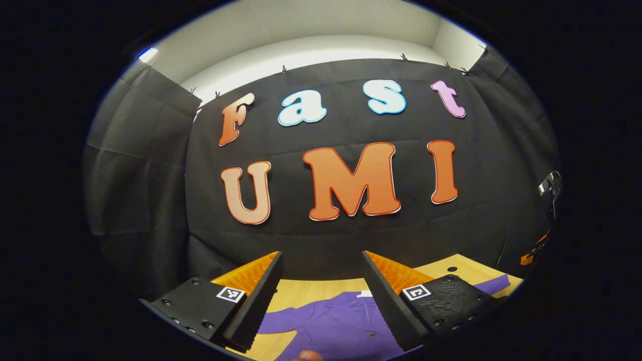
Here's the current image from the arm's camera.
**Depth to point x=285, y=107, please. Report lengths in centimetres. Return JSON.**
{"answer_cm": 72.3}

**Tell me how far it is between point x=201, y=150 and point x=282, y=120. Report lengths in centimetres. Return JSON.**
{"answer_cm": 57.8}

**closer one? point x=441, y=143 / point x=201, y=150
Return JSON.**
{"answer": "point x=441, y=143"}

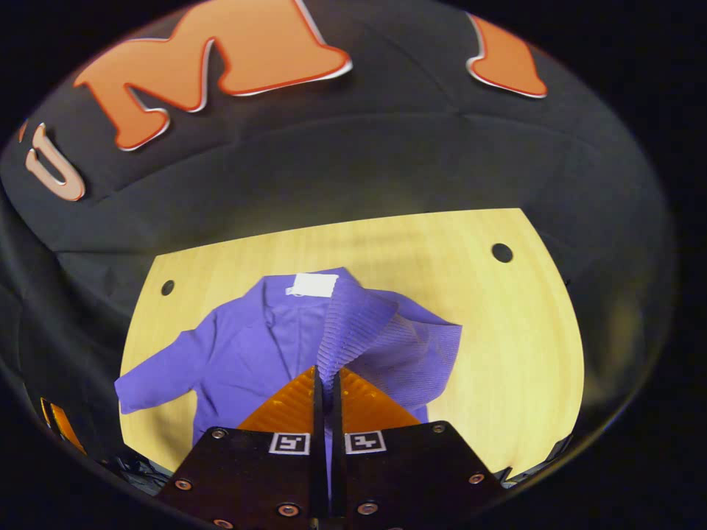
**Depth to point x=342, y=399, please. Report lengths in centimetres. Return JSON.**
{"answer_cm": 9.8}

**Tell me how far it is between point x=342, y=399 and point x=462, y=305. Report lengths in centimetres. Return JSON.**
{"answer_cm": 37.5}

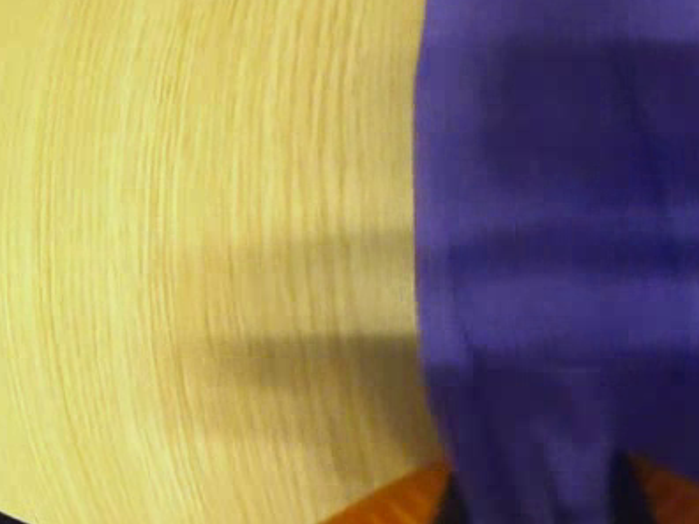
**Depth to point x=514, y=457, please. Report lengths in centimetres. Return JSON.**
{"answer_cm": 12.6}

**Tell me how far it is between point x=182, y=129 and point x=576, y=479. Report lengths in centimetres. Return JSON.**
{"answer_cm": 15.7}

